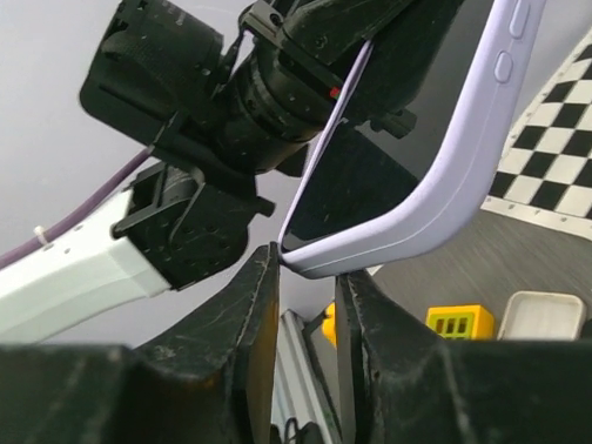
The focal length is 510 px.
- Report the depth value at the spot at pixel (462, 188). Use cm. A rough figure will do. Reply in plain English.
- The spot at pixel (462, 188) has a depth from the camera of 9 centimeters.
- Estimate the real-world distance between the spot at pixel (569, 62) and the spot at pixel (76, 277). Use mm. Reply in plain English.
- The vector from the spot at pixel (569, 62) to the spot at pixel (76, 277) has a length of 658 millimeters.
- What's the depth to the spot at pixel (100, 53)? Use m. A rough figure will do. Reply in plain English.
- The distance between the lens and the spot at pixel (100, 53) is 0.25 meters.
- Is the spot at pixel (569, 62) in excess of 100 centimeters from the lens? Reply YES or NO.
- NO
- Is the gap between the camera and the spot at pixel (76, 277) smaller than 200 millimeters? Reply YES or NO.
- NO
